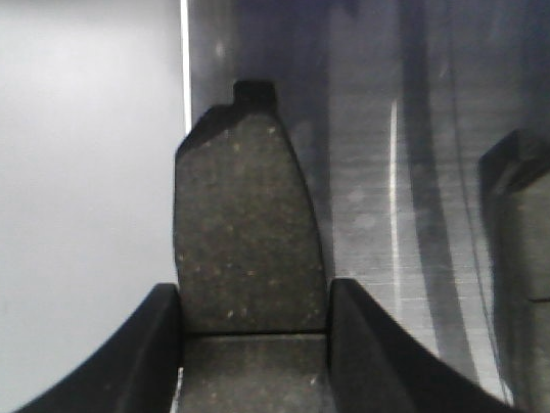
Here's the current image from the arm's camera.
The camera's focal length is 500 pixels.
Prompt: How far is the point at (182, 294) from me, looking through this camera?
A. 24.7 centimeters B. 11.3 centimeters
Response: B

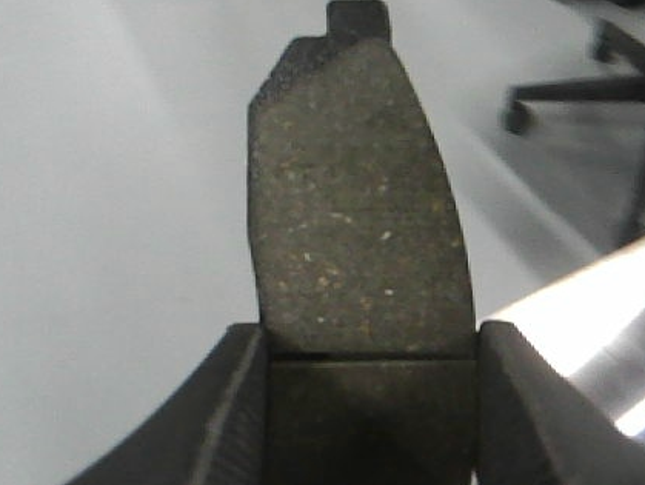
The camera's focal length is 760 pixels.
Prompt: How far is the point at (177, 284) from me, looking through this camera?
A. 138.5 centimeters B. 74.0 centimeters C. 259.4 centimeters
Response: A

